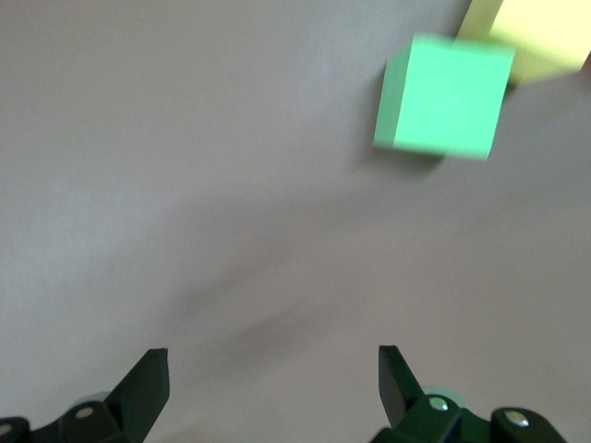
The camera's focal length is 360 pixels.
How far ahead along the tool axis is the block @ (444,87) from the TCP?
About 6.6 cm.
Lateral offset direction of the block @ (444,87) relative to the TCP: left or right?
Right.
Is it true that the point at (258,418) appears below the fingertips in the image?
Yes.
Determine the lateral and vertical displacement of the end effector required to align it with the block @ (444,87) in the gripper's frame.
Right 10.0 cm, up 13.5 cm.
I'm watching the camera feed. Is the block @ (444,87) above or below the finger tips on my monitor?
Above.
